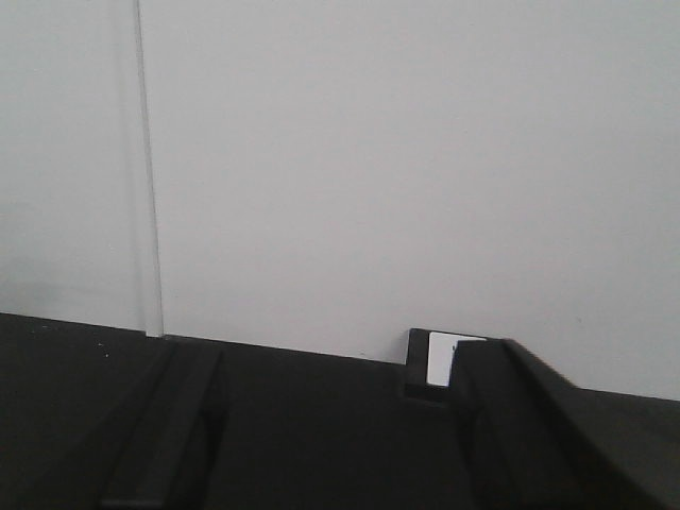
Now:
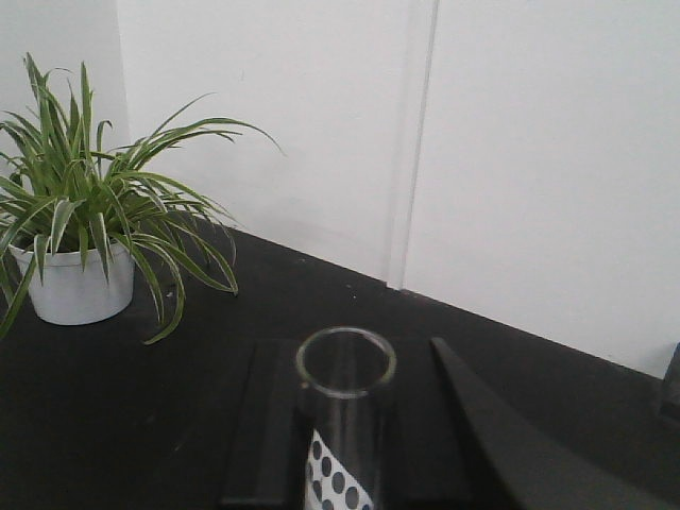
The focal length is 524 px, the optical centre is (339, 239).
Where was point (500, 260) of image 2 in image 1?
[253, 285]
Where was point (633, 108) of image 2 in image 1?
[333, 129]
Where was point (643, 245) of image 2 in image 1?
[366, 249]
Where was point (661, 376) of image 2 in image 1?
[403, 362]
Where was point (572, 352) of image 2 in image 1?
[330, 358]
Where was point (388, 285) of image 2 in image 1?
[147, 334]
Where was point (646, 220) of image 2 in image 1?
[364, 226]
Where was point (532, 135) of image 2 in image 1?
[256, 162]
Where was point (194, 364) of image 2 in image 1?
out of view
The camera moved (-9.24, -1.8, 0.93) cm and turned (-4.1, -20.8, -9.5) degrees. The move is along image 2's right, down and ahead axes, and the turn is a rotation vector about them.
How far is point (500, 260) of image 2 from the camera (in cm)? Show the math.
In image 1: (253, 285)
Lens distortion: small
Corrected for the turn = (253, 285) rotated by (4.1, 20.8, 9.5) degrees = (441, 248)
Parallax in x = 441 - 500 = -59 px
Pixels from centre = 441 - 339 = 102 px
Depth = (focal length * move right - pixels from centre * move ahead) / parallax = (524 * (-9.24) - 102 * 0.93) / (-59) = (-4841.76 - 94.86) / (-59) = -4936.62 / (-59) = 83.7 cm
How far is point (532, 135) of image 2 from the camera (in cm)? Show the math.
In image 1: (256, 162)
Lens distortion: small
Corrected for the turn = (256, 162) rotated by (4.1, 20.8, 9.5) degrees = (466, 125)
Parallax in x = 466 - 532 = -66 px
Pixels from centre = 466 - 339 = 127 px
Depth = (focal length * move right - pixels from centre * move ahead) / parallax = (524 * (-9.24) - 127 * 0.93) / (-66) = (-4841.76 - 118.11) / (-66) = -4959.87 / (-66) = 75.1 cm
